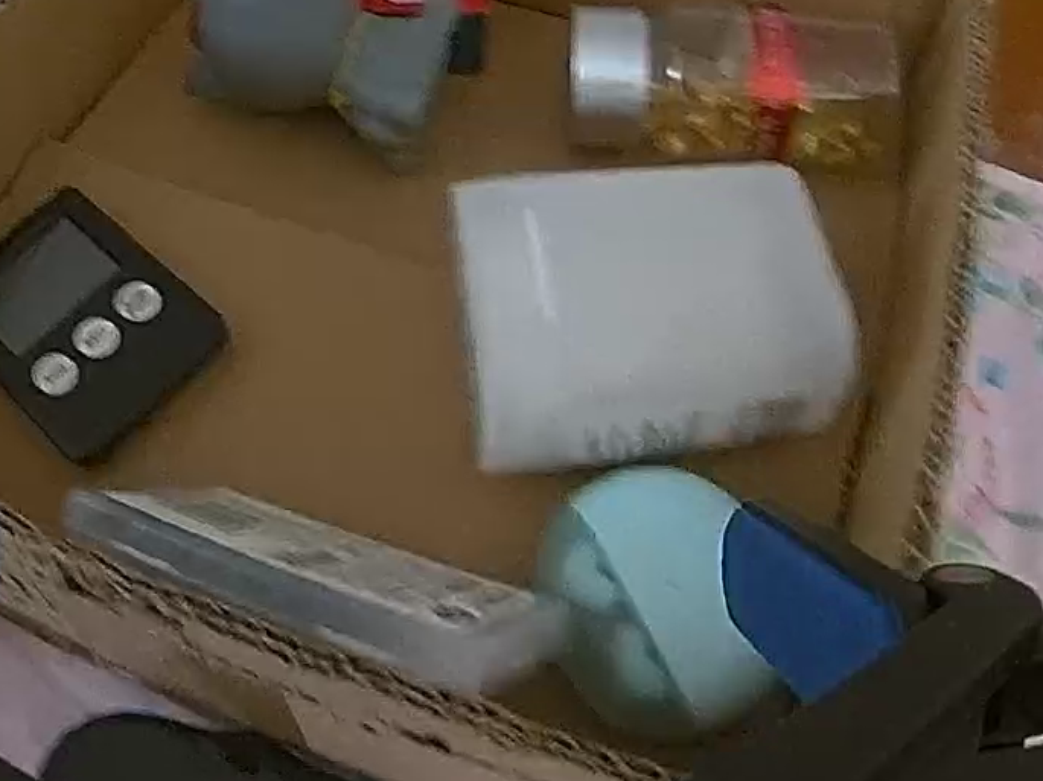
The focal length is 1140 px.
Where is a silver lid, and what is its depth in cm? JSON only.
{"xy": [608, 41], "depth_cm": 29.4}
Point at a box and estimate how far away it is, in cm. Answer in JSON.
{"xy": [337, 399], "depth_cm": 27.4}
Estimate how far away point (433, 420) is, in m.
0.269
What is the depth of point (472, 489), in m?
0.256
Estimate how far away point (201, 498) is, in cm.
24.0
